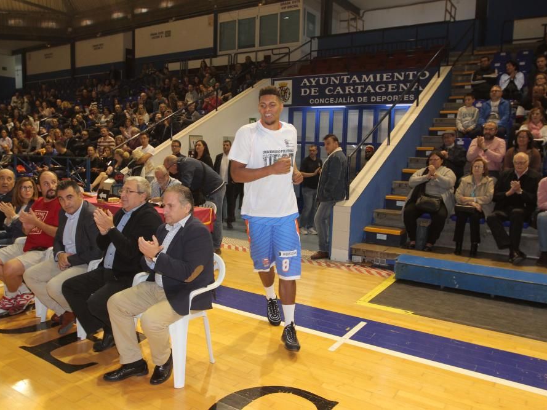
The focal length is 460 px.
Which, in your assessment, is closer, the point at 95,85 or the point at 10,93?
the point at 95,85

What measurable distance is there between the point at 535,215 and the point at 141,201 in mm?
4918

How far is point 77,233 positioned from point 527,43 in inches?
442

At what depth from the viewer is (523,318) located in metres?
4.49

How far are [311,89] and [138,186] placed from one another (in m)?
8.89

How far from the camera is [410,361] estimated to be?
3447 millimetres

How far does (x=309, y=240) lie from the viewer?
7994 mm

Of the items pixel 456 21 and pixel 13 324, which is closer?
pixel 13 324

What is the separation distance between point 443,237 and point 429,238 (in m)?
0.39

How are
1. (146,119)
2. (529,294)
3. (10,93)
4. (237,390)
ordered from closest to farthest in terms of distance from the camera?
1. (237,390)
2. (529,294)
3. (146,119)
4. (10,93)

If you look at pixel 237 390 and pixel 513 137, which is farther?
pixel 513 137

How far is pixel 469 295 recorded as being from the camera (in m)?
5.16

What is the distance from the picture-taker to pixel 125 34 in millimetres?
20469

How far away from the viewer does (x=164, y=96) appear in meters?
15.4

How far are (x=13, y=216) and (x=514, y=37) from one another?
44.8 ft

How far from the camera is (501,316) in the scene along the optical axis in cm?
454

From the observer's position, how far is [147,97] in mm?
15351

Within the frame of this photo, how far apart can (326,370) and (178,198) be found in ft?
5.27

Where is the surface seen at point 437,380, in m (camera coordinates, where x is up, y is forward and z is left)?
(-1.21, 3.17, -1.13)

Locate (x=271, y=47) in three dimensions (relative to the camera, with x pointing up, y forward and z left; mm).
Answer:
(5497, 15871, 90)

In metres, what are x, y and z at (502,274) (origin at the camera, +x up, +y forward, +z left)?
(-0.76, 5.06, -2.49)

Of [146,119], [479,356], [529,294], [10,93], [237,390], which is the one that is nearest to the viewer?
[237,390]

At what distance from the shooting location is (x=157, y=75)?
17.1 metres
